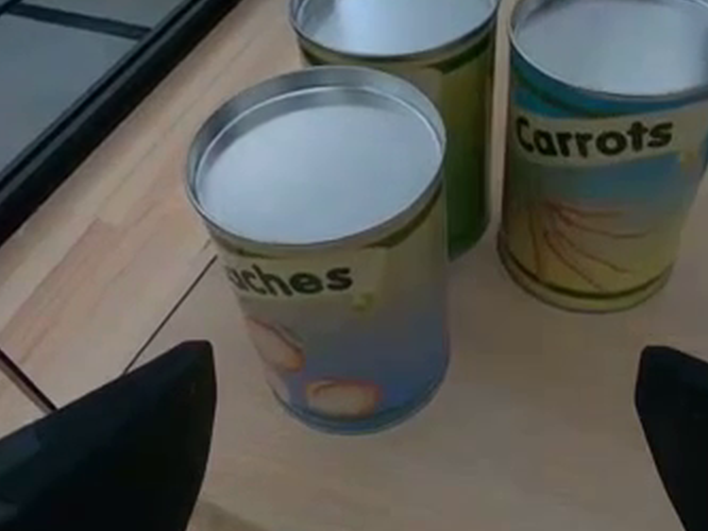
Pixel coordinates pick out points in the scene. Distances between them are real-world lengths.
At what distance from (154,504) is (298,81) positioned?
0.138 m

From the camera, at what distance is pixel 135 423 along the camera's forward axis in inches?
3.06

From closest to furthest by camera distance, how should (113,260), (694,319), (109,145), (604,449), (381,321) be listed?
(381,321), (604,449), (694,319), (113,260), (109,145)

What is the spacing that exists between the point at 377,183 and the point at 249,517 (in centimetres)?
12.1

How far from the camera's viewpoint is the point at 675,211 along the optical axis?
0.713 ft

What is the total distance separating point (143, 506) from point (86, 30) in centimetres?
256.1

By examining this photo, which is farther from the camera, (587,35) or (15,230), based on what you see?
(15,230)

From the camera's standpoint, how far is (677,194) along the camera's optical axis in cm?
20.9

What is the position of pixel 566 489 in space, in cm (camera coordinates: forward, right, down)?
(21.5, 6.7, 7.1)

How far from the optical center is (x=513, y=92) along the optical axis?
211 mm

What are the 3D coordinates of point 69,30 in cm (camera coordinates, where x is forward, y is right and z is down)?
(235.8, -96.4, -79.6)

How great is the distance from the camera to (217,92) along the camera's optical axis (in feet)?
1.445

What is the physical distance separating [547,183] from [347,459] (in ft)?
0.367

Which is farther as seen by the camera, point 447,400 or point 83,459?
point 447,400

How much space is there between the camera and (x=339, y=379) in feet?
0.679

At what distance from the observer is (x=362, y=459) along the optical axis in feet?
0.754

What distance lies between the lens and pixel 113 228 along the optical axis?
37.4 cm

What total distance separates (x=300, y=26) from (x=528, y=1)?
0.071 meters

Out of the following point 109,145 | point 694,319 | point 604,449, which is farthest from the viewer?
point 109,145

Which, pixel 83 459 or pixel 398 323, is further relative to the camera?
pixel 398 323

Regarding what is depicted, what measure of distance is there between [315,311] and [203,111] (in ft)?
0.942

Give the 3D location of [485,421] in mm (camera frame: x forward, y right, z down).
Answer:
(233, 45, 53)

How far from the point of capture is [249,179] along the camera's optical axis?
176 millimetres
